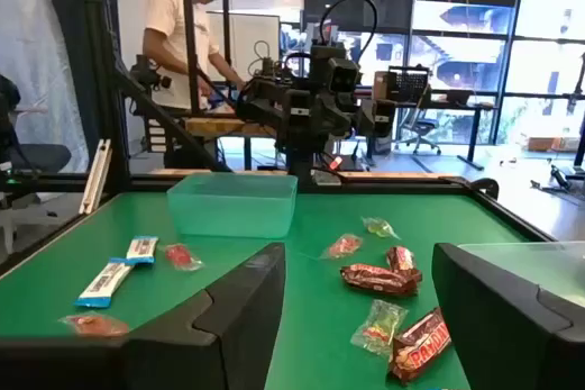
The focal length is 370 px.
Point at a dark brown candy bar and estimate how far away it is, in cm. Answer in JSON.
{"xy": [421, 342], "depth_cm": 30.9}
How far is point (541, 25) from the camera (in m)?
3.96
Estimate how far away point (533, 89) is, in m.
4.15
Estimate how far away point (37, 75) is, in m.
2.64
